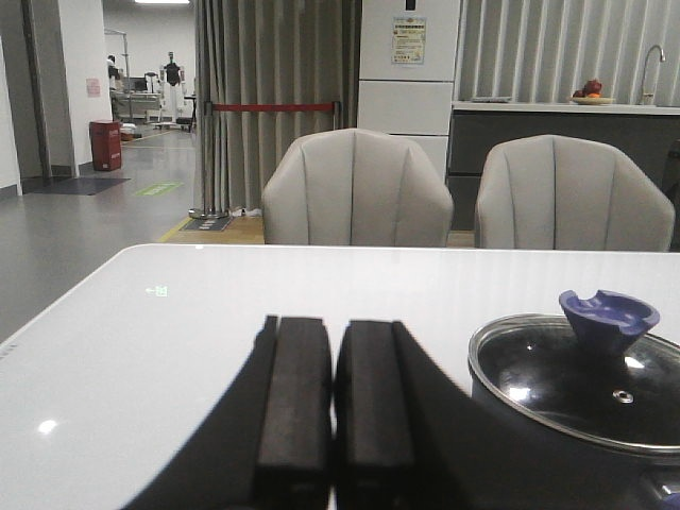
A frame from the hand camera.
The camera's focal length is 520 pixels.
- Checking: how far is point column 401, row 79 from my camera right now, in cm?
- 307.4 cm.
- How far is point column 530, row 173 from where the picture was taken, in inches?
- 54.0 in.
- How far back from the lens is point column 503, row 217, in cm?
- 131.1 cm.
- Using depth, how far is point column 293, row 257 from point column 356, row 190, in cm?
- 58.3 cm.
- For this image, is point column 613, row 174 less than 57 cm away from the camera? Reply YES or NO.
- NO.
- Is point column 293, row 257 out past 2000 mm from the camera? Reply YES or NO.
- NO.
